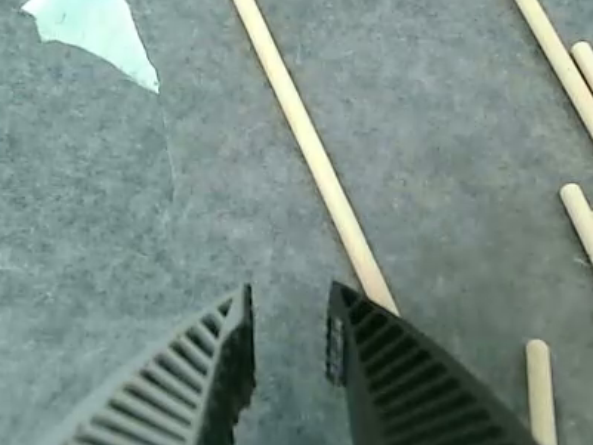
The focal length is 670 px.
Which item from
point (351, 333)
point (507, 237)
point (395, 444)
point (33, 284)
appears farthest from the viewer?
point (507, 237)

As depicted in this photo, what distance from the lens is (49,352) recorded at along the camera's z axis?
159 mm

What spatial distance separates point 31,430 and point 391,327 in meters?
0.088

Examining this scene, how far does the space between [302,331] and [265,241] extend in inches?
0.99

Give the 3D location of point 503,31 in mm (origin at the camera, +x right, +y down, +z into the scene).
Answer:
(65, -60, 207)

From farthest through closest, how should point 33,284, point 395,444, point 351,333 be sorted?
1. point 33,284
2. point 351,333
3. point 395,444

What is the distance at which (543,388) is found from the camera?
16.8 centimetres

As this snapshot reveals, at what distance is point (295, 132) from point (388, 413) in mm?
102

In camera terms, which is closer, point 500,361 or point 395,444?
point 395,444

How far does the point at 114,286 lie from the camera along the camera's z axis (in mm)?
165

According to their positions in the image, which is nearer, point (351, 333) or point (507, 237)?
point (351, 333)

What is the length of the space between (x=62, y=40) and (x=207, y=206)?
2.46 inches

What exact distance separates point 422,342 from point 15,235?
106 mm

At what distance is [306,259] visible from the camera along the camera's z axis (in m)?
0.174

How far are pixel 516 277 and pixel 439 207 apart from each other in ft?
0.091

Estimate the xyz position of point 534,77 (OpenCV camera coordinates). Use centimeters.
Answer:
(7.3, -4.4, 20.3)

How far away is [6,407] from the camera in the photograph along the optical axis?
0.504ft

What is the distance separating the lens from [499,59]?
0.203 meters

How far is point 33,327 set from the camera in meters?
0.160

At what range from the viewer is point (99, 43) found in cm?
18.6

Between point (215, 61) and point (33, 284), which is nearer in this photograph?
point (33, 284)

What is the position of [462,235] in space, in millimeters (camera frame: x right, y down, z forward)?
(45, 4, 183)

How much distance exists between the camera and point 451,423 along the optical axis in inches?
3.66
